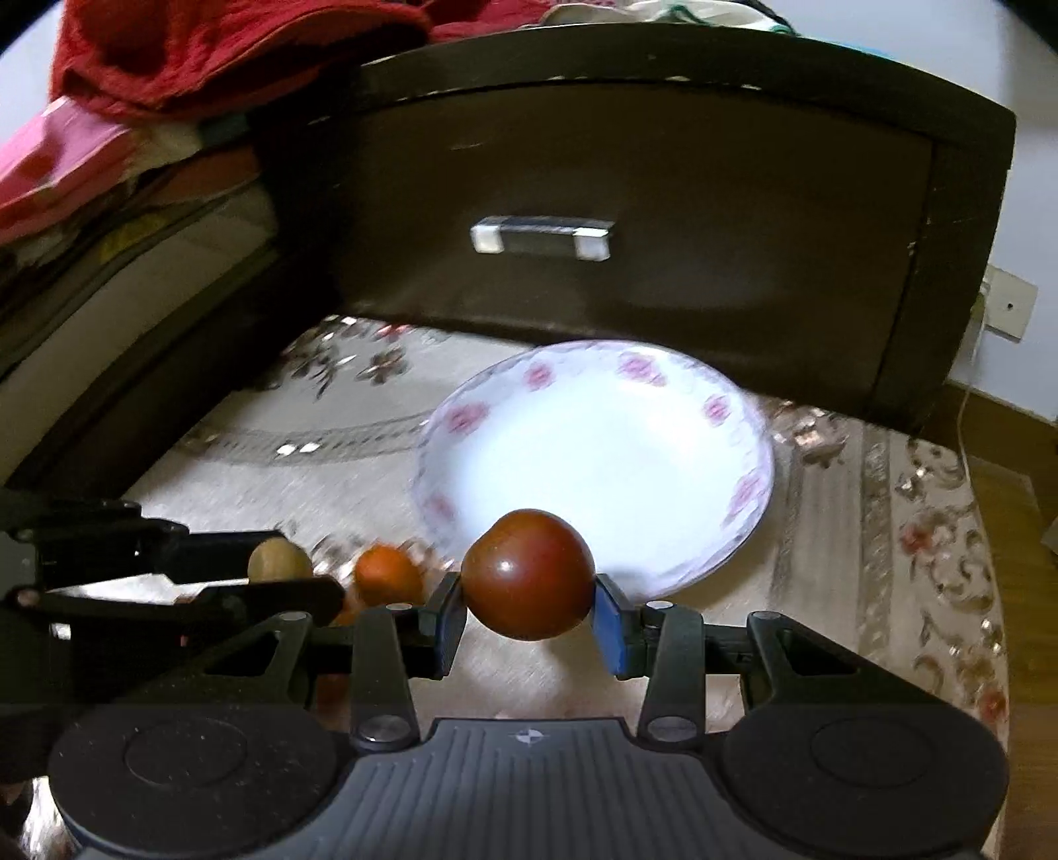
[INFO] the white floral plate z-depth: 26.8 centimeters.
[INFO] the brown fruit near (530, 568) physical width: 3.5 centimeters.
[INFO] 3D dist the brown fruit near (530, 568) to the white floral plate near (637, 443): 16.2 centimeters.
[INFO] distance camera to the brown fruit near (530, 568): 12.2 centimeters.
